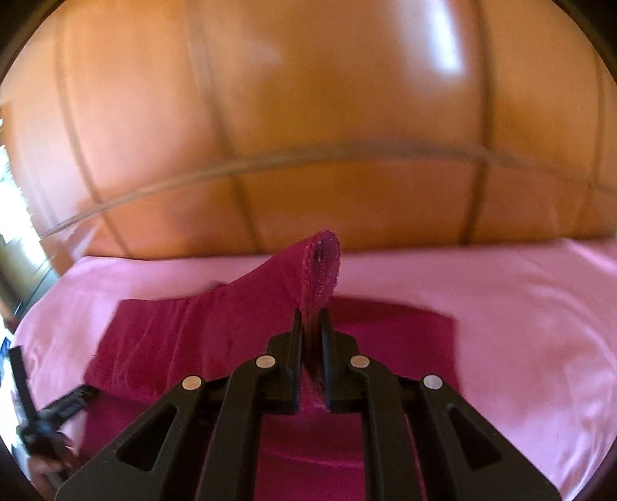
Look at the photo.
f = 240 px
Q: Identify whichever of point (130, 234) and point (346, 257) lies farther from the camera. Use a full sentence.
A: For point (130, 234) versus point (346, 257), the deeper object is point (130, 234).
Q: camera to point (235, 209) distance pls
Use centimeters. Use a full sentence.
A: The depth of point (235, 209) is 40.9 centimeters.
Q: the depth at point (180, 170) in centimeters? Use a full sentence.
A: Point (180, 170) lies at roughly 36.1 centimeters from the camera.
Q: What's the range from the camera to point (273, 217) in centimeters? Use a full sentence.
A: The photo places point (273, 217) at a depth of 41.2 centimeters.
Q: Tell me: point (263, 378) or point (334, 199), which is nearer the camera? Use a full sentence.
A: Checking point (263, 378) against point (334, 199), the one with less depth is point (263, 378).
